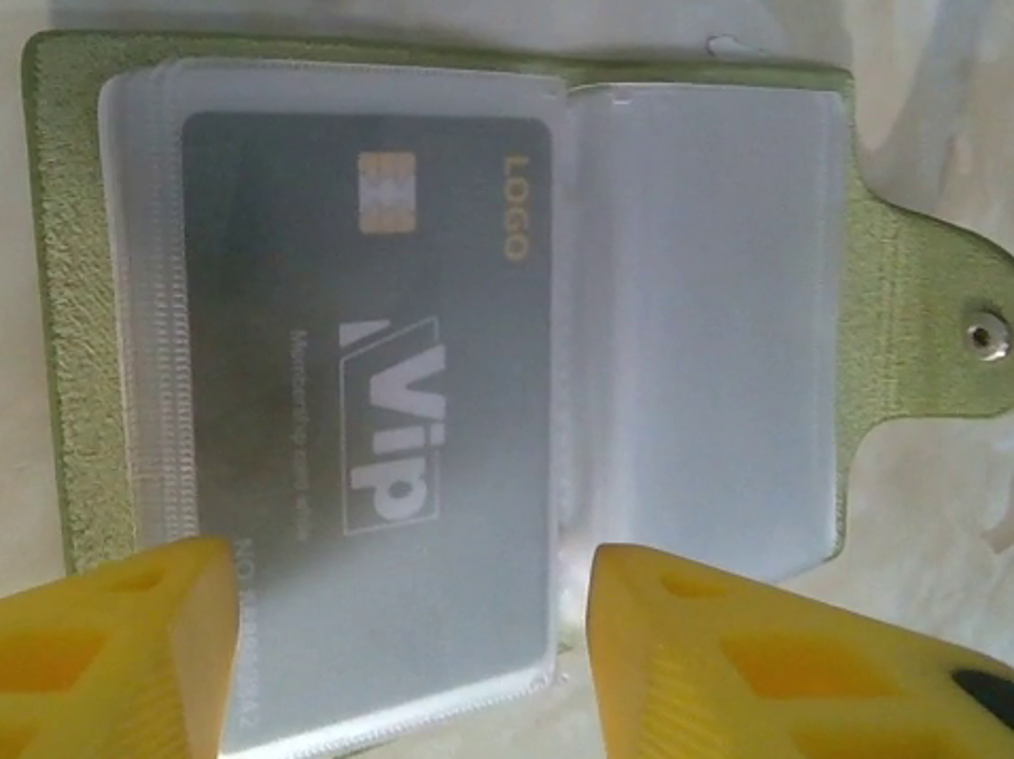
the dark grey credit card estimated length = 8.4 cm
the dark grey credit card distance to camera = 11.2 cm
